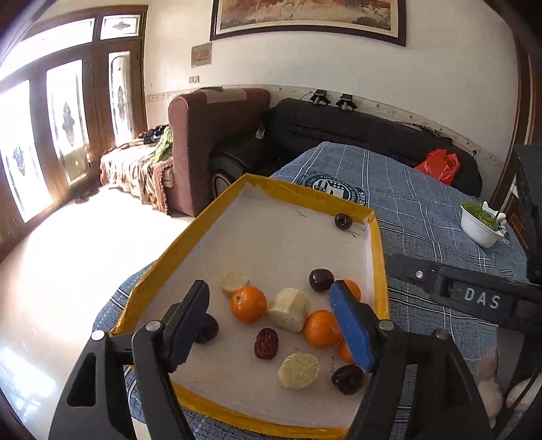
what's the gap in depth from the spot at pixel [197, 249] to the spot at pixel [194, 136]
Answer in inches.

Roughly 35.5 inches.

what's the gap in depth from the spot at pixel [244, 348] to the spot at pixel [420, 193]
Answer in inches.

Roughly 12.6 inches.

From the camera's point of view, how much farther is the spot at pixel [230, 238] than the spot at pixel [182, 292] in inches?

3.0 inches more distance.

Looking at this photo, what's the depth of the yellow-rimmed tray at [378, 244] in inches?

Roughly 9.9 inches.

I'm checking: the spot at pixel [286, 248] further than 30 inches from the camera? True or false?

false

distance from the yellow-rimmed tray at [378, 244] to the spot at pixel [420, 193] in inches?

About 15.7 inches apart.

